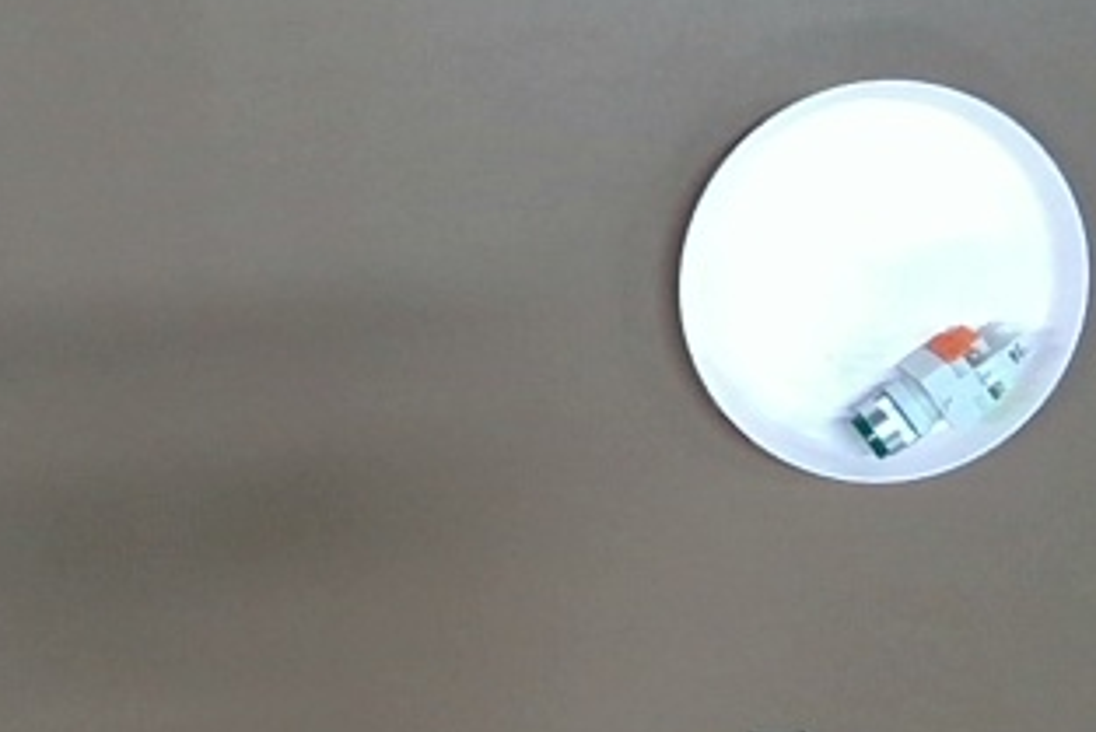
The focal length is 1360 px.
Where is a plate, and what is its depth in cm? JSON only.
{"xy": [891, 211], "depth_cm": 62.0}
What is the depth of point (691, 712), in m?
0.662
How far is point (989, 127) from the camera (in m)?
0.610
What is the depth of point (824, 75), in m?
0.620
